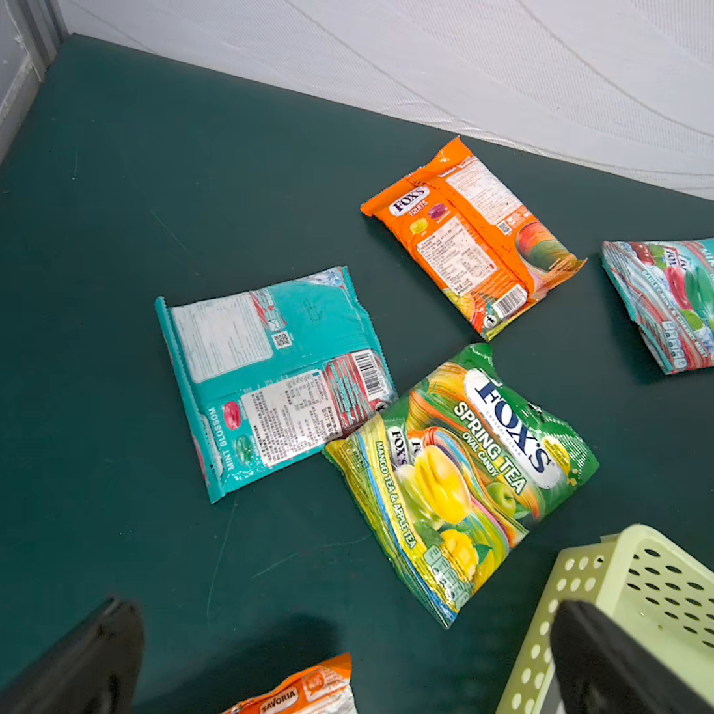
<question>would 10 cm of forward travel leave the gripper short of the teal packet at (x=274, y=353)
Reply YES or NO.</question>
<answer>YES.</answer>
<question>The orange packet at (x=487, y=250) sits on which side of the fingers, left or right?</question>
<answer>right</answer>
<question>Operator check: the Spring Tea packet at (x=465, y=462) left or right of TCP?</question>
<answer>right</answer>
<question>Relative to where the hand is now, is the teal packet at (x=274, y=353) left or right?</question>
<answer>left</answer>
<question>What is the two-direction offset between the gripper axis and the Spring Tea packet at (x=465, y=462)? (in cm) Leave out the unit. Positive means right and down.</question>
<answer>8.4, 10.3</answer>
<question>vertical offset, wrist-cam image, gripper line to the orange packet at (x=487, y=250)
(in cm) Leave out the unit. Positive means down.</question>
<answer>-0.8</answer>
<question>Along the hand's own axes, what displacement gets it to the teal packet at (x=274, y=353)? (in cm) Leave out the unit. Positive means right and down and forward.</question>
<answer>-5.2, 3.8, 22.4</answer>
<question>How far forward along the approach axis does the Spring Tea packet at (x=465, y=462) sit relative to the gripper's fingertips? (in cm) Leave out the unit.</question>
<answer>19.1</answer>
